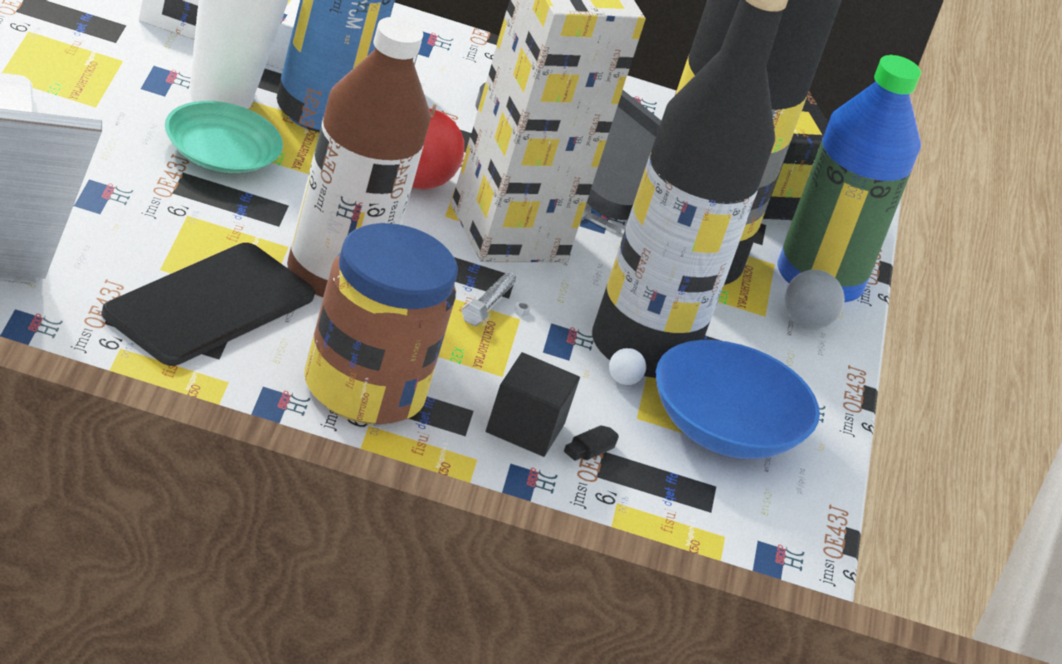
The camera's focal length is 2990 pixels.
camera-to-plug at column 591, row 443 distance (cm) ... 196
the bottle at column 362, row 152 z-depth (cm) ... 196
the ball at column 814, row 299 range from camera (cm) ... 212
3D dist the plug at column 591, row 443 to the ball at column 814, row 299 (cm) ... 25
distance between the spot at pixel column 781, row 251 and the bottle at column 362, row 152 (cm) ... 39
